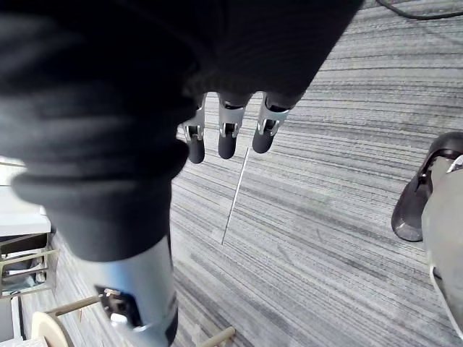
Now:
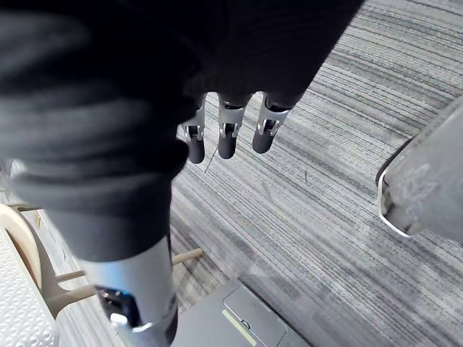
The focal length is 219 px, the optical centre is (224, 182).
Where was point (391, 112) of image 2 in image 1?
[381, 161]
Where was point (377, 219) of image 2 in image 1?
[407, 270]
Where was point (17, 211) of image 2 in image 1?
[54, 317]
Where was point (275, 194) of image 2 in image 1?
[294, 256]
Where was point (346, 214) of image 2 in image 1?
[374, 268]
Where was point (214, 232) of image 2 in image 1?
[243, 306]
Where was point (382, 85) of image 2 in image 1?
[363, 140]
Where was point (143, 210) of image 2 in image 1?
on the gripper
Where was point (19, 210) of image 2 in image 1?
[56, 314]
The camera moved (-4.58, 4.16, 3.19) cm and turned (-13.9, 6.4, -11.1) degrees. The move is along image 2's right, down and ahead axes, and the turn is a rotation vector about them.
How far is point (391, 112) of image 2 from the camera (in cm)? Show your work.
Match in image 1: (381, 161)
Lens distortion: small
Corrected for the turn = (381, 161) rotated by (13.9, -6.4, 11.1) degrees = (357, 137)
Parallax in x = 357 - 391 = -34 px
Pixels from centre = 357 - 224 = 133 px
Depth = (focal length * move right - pixels from centre * move ahead) / parallax = (219 * (-4.58) - 133 * 3.19) / (-34) = (-1003.02 - 424.27) / (-34) = -1427.29 / (-34) = 42.0 cm
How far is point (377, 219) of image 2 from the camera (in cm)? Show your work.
Match in image 1: (407, 270)
Lens distortion: small
Corrected for the turn = (407, 270) rotated by (13.9, -6.4, 11.1) degrees = (345, 235)
Parallax in x = 345 - 377 = -32 px
Pixels from centre = 345 - 224 = 121 px
Depth = (focal length * move right - pixels from centre * move ahead) / parallax = (219 * (-4.58) - 121 * 3.19) / (-32) = (-1003.02 - 385.99) / (-32) = -1389.01 / (-32) = 43.4 cm
